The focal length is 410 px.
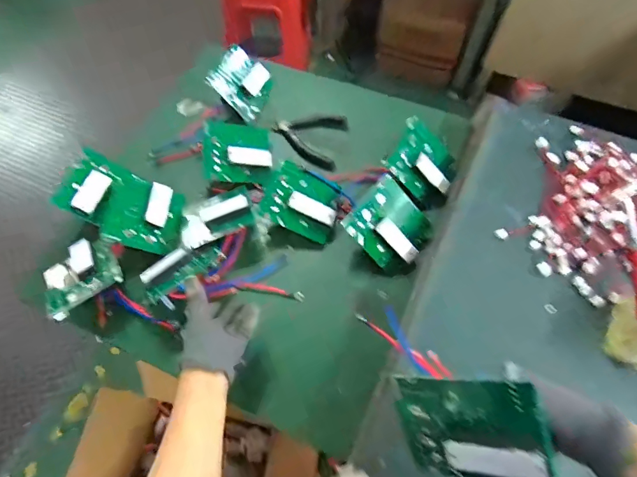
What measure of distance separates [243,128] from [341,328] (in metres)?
0.451

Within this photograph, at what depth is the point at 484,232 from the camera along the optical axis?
2.378ft

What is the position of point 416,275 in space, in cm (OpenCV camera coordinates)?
(16.5, 6.3, 71.3)

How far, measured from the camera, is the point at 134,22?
2120mm

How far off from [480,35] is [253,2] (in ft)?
2.928

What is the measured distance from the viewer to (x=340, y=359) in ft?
2.174

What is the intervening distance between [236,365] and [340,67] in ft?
5.613

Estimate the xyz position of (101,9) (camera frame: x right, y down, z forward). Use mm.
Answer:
(-1134, -1196, 2059)

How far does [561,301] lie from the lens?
25.62 inches

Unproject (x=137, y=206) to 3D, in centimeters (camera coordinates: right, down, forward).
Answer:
(-32.4, -5.7, 71.5)

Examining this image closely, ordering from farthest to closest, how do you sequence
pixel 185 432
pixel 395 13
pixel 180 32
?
pixel 180 32 → pixel 395 13 → pixel 185 432

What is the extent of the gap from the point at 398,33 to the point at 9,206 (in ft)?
5.946

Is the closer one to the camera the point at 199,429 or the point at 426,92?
the point at 199,429

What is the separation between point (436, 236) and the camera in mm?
737

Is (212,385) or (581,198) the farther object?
(581,198)

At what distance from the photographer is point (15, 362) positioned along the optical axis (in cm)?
139.2

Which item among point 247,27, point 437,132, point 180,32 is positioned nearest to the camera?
point 437,132

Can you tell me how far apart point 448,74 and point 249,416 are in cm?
155.7

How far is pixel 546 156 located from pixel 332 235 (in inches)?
16.17

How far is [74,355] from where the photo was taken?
141.5cm

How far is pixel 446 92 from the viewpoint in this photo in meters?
1.846

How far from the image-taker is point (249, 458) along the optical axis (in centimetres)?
104.6

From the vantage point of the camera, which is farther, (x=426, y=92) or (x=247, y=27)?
(x=426, y=92)
